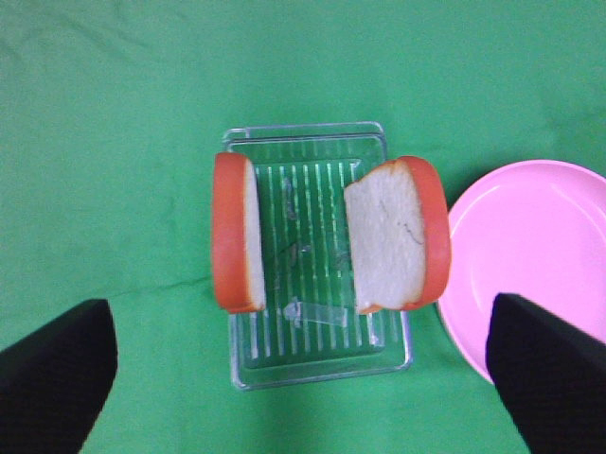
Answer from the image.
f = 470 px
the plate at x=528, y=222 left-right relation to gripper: right
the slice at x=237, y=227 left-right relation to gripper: left
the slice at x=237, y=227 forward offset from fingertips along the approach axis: 14.8 centimetres
